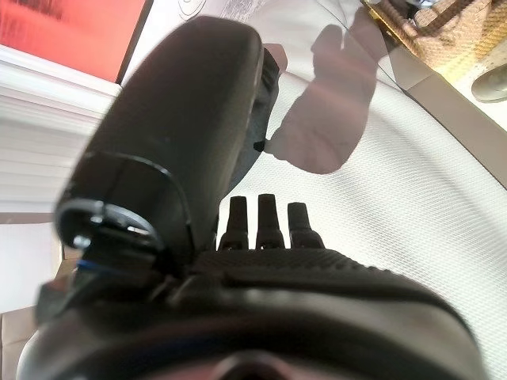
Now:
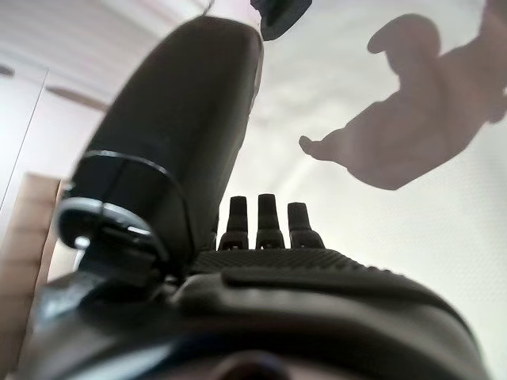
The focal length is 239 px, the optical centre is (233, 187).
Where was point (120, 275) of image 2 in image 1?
on the gripper
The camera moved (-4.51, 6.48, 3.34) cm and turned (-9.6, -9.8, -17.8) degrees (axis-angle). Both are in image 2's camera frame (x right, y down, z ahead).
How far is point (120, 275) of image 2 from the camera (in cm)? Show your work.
Same point in image 1: it moves with the camera, so can't triangulate
Depth ≈ 5.3 cm
